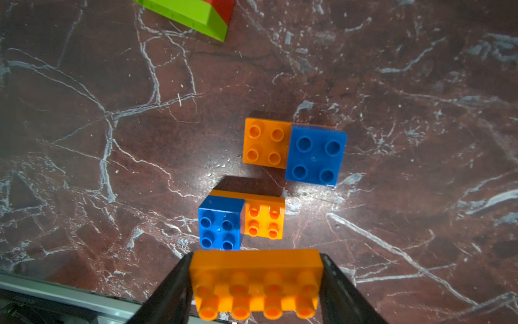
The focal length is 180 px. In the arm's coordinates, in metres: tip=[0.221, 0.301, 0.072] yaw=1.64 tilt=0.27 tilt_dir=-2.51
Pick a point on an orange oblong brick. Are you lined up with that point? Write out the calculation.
Orange oblong brick: at (268, 281)
Spot straight below the gripper: (255, 263)
Error right in the image ≈ 0.008 m
Error up in the image ≈ 0.002 m
Image right, in the arm's axes = (cos(yaw), sin(yaw)) = (cos(1.64), sin(1.64)) = (-0.069, 0.998)
Image up, in the arm's axes = (-sin(yaw), cos(yaw)) = (-0.998, -0.069)
Move = error right × image right + error up × image up = 0.008 × (-0.069, 0.998) + 0.002 × (-0.998, -0.069) = (-0.003, 0.008) m
Target = tip + move = (0.221, 0.301) + (-0.003, 0.008) = (0.218, 0.309) m
Length of the move = √((-0.003)² + 0.008²) = 0.009 m
Lined up (within 0.02 m)? 0.009 < 0.02, so yes
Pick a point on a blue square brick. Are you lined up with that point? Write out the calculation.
Blue square brick: at (317, 144)
Spot straight below the gripper: (255, 263)
Error right in the image ≈ 0.032 m
Error up in the image ≈ 0.054 m
Image right, in the arm's axes = (cos(yaw), sin(yaw)) = (cos(1.64), sin(1.64)) = (-0.069, 0.998)
Image up, in the arm's axes = (-sin(yaw), cos(yaw)) = (-0.998, -0.069)
Move = error right × image right + error up × image up = 0.032 × (-0.069, 0.998) + 0.054 × (-0.998, -0.069) = (-0.056, 0.028) m
Target = tip + move = (0.221, 0.301) + (-0.056, 0.028) = (0.165, 0.329) m
Length of the move = √((-0.056)² + 0.028²) = 0.063 m
Lined up (within 0.02 m)? 0.063 ≥ 0.02, so no
